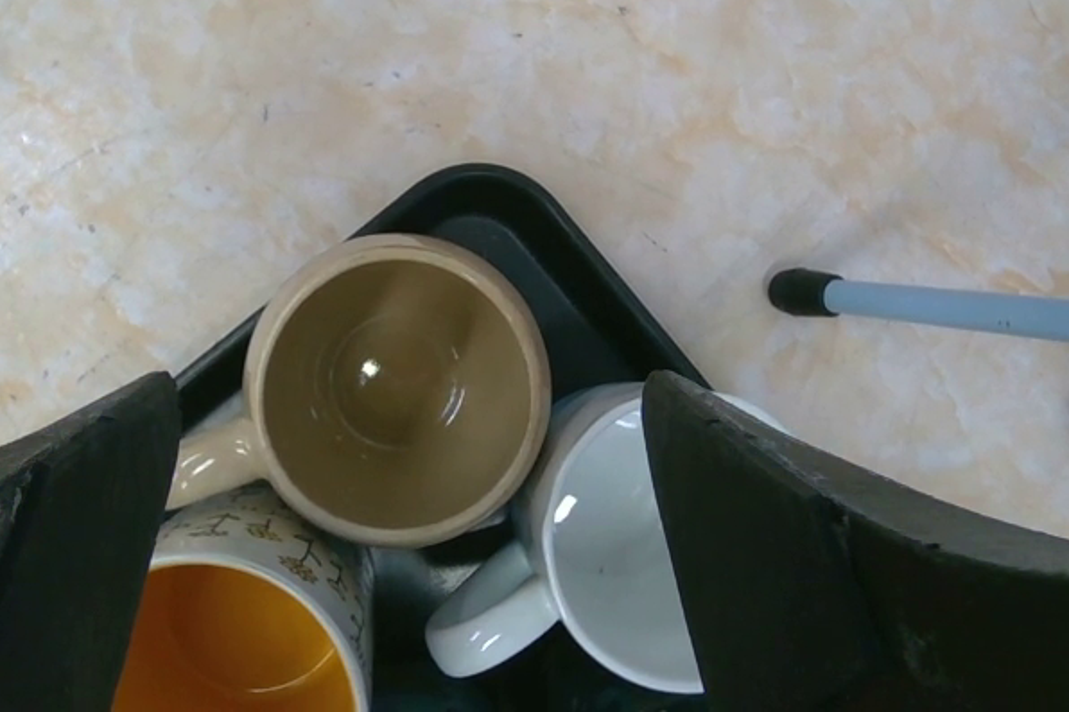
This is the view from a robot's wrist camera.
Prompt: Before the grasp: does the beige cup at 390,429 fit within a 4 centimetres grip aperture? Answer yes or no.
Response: No.

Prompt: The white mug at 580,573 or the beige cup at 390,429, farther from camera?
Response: The beige cup.

